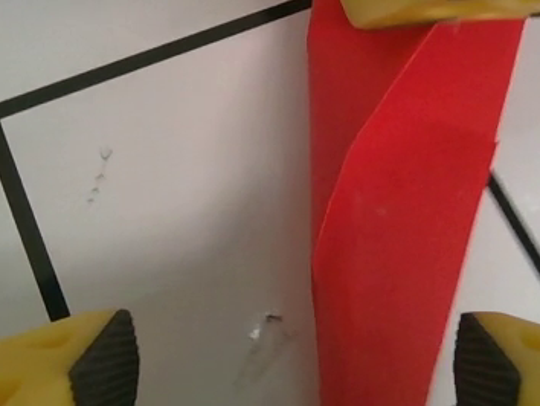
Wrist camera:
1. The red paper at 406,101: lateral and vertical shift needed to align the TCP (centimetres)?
2.7 cm to the right and 1.2 cm up should do it.
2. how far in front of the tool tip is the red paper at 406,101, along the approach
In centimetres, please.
That'd be 6.2 cm.
